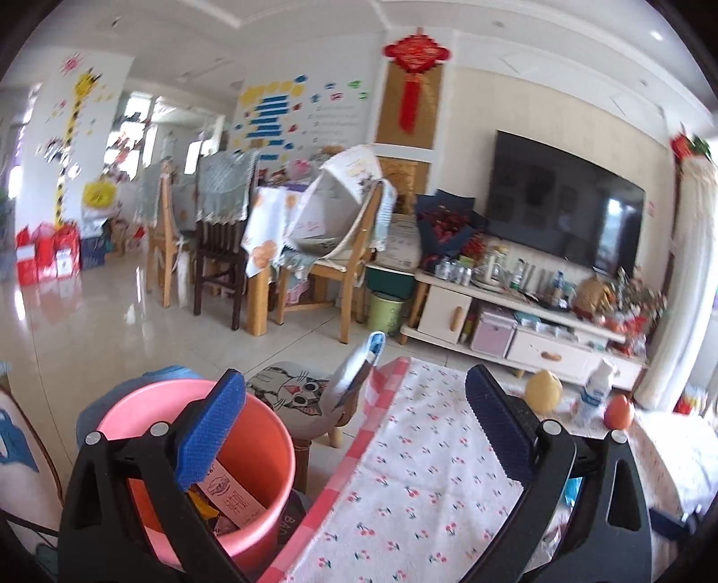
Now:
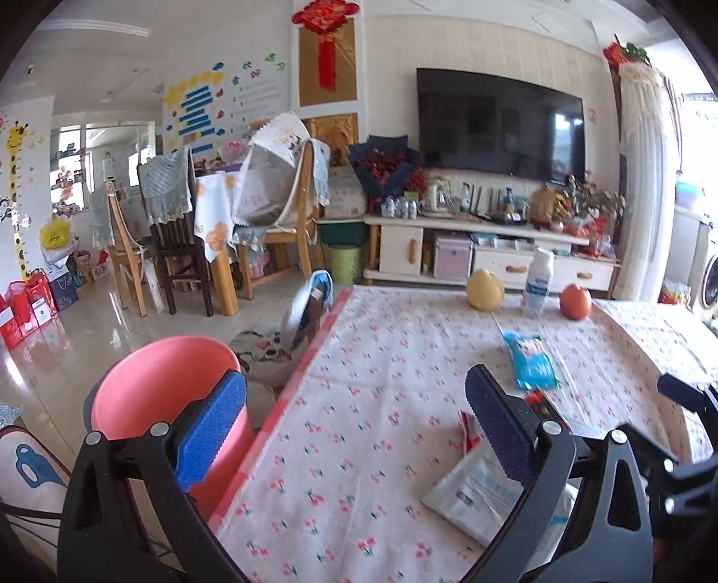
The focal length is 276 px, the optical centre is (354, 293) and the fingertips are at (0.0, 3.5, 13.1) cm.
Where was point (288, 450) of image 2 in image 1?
[336, 553]
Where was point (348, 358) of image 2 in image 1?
[407, 451]
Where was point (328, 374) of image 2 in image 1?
[385, 468]
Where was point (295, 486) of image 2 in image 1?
out of view
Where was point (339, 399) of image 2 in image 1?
[396, 500]
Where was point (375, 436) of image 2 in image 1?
[431, 547]
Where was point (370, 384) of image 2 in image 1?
[429, 486]
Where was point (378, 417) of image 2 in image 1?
[436, 525]
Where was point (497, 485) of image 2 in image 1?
out of view
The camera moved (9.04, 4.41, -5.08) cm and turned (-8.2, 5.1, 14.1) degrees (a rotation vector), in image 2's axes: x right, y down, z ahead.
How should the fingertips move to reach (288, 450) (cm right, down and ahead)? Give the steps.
Same point in image 1: (336, 553)
Lens distortion: too large to triangulate
Depth ≈ 24.6 cm
Right of the camera ≈ -6.9 cm
Down from the camera ≈ 16.3 cm
Offset = (right, down, depth) − fingertips = (-6.9, 16.3, 24.6) − (0.0, 3.5, 13.1) = (-6.9, 12.8, 11.5) cm
Between the fingers? no
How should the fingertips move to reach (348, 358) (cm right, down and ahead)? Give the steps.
Same point in image 1: (407, 451)
Lens distortion: too large to triangulate
Depth ≈ 39.1 cm
Right of the camera ≈ -0.9 cm
Down from the camera ≈ 9.5 cm
Offset = (right, down, depth) − fingertips = (-0.9, 9.5, 39.1) − (0.0, 3.5, 13.1) = (-0.9, 6.0, 26.0) cm
Between the fingers? no
